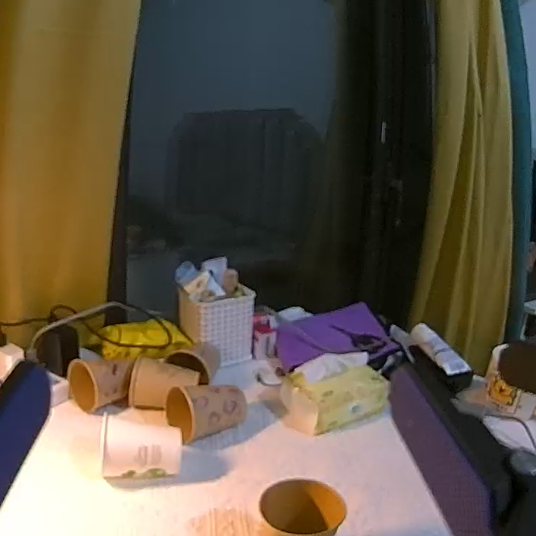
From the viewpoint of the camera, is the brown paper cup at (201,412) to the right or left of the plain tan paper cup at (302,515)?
Left
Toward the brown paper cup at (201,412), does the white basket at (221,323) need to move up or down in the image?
Down
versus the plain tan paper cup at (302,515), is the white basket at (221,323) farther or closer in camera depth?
Farther
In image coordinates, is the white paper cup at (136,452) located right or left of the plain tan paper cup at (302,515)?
Left
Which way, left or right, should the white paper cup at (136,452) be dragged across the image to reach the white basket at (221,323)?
Right
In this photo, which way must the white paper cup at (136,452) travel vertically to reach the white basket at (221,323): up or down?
Up
